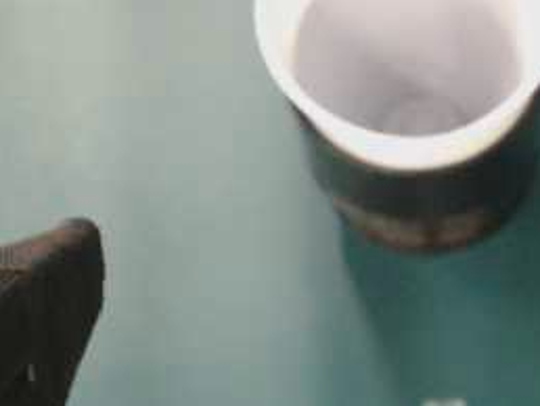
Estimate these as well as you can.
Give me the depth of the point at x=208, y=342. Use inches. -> The depth is 15.2 in.
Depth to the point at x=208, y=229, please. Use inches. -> Roughly 15.8 in from the viewpoint.
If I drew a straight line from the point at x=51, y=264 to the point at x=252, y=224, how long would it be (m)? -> About 0.291 m.
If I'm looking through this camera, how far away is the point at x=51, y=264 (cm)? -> Roughly 11.0 cm from the viewpoint.
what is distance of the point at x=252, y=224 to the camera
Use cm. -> Approximately 40.1 cm.
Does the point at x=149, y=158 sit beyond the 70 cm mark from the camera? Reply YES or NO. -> NO.
